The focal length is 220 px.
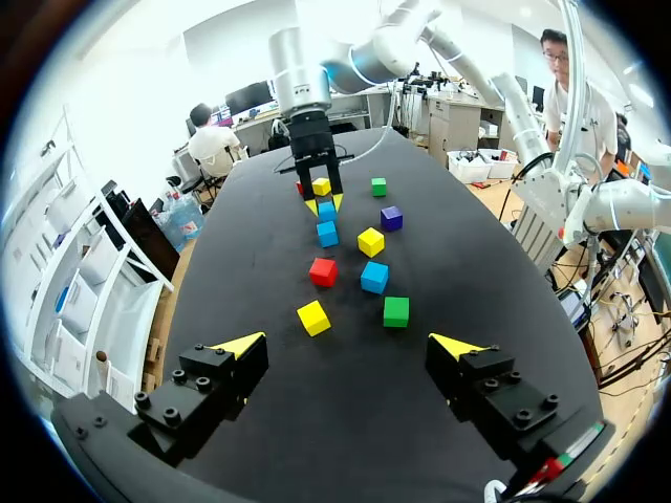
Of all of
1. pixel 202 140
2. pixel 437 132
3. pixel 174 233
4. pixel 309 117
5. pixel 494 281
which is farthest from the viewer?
pixel 437 132

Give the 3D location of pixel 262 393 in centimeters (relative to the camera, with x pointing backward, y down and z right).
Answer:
(-22.7, 17.4, -10.6)

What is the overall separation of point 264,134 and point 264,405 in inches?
122.69

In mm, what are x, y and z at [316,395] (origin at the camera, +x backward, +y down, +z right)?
(-224, 166, -35)

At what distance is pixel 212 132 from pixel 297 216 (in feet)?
6.252

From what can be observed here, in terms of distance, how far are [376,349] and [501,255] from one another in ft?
0.888

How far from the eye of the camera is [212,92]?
6.803ft

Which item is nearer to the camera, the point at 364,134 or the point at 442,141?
the point at 364,134

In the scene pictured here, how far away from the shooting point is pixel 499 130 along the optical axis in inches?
65.23

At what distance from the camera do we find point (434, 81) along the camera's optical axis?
5.110 feet

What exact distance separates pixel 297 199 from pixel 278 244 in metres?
0.152

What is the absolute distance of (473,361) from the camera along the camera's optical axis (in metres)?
0.066

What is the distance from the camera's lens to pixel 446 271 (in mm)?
317

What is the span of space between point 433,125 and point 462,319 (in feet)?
7.396

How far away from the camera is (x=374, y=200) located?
0.463 meters

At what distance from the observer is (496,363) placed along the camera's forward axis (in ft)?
0.198

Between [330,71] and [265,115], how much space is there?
89.24 inches

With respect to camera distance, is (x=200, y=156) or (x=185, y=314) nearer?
(x=185, y=314)

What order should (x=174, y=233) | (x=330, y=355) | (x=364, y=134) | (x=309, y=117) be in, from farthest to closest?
1. (x=174, y=233)
2. (x=364, y=134)
3. (x=309, y=117)
4. (x=330, y=355)

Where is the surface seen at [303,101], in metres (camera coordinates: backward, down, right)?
(-0.289, -0.252, -0.068)

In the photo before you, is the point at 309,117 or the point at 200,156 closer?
the point at 309,117

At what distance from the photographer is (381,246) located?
355mm

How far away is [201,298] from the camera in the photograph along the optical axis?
34.4 cm
